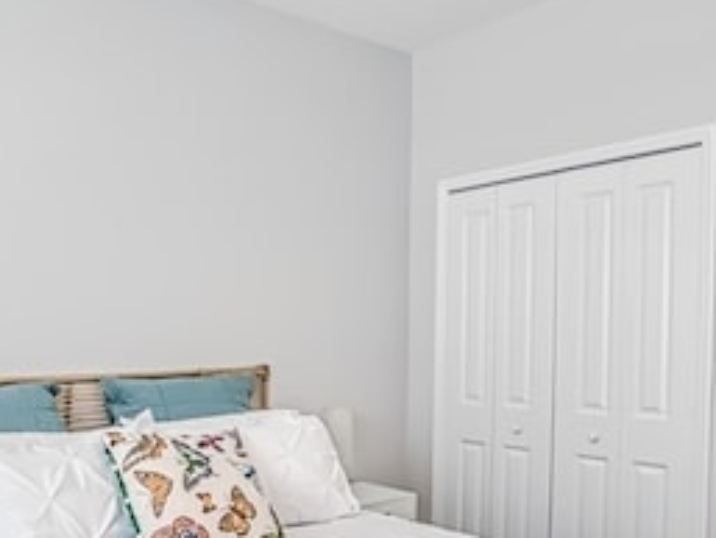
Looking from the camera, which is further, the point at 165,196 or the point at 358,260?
the point at 358,260

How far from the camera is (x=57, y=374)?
2.77 metres

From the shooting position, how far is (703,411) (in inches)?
121

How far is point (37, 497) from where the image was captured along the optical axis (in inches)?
76.7

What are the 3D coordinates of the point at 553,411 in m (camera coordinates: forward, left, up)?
(3.53, -0.81, -0.61)

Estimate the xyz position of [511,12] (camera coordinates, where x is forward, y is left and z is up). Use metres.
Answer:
(3.78, -0.64, 1.08)

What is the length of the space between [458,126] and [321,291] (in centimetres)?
101

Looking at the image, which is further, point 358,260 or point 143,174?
point 358,260

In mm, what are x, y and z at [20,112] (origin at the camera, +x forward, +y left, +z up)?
(2781, 1152, 524)

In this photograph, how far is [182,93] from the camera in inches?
129

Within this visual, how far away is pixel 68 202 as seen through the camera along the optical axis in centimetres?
287

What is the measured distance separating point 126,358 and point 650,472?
80.5 inches

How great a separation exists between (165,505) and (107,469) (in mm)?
233

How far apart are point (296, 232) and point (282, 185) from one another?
0.21 metres

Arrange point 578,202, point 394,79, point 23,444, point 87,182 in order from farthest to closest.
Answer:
point 394,79
point 578,202
point 87,182
point 23,444

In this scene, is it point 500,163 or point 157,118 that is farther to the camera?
point 500,163

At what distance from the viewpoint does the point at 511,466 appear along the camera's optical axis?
3.65 metres

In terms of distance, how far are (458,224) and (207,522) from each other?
228 centimetres

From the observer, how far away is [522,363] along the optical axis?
12.0 ft

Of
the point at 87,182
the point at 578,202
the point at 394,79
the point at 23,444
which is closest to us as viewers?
the point at 23,444

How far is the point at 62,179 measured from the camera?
287 cm

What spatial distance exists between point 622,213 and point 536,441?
1005mm

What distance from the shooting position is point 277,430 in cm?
265
